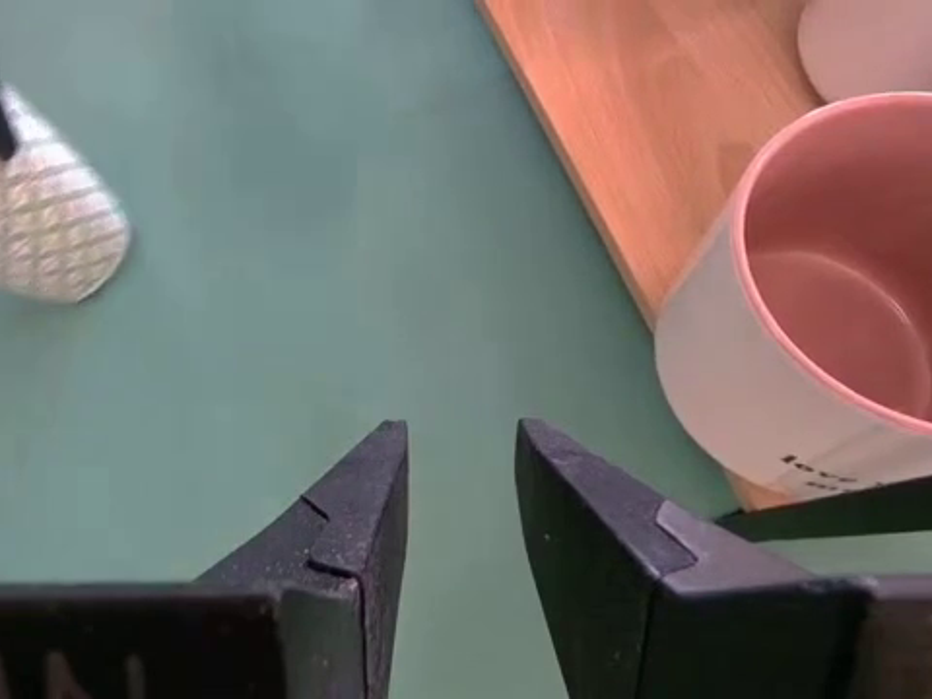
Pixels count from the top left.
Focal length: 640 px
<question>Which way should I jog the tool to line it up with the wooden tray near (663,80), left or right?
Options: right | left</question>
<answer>right</answer>
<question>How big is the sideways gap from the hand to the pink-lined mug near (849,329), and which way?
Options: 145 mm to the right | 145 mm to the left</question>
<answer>145 mm to the right</answer>
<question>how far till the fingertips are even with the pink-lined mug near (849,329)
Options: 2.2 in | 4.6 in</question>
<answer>4.6 in</answer>
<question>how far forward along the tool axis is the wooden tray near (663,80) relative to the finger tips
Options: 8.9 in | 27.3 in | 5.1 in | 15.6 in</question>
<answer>8.9 in</answer>
